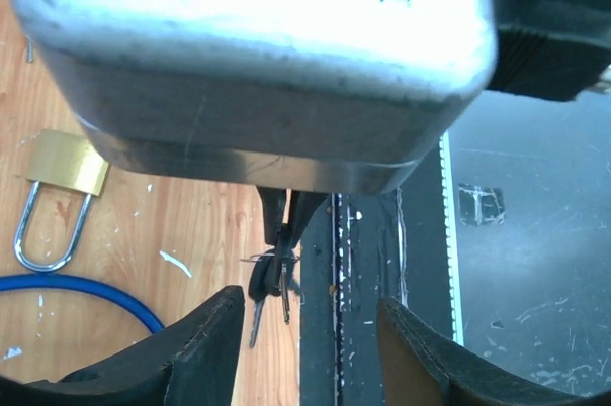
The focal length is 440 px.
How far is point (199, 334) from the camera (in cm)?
10.1
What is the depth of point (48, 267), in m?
0.341
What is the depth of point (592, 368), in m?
0.471
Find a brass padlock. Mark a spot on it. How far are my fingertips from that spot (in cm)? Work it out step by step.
Where the fingertips would meet: pixel (309, 301), depth ≈ 14.9 cm
Brass padlock: pixel (69, 167), depth ≈ 35.3 cm
Ahead = object depth − fingertip depth = 35.3 − 14.9 = 20.4 cm
Right of the fingertips ≈ -19.6 cm
Down from the fingertips ≈ -8.4 cm
Total distance = √(ahead² + right² + down²) = √(20.4² + (-19.6)² + (-8.4)²) = 29.5 cm
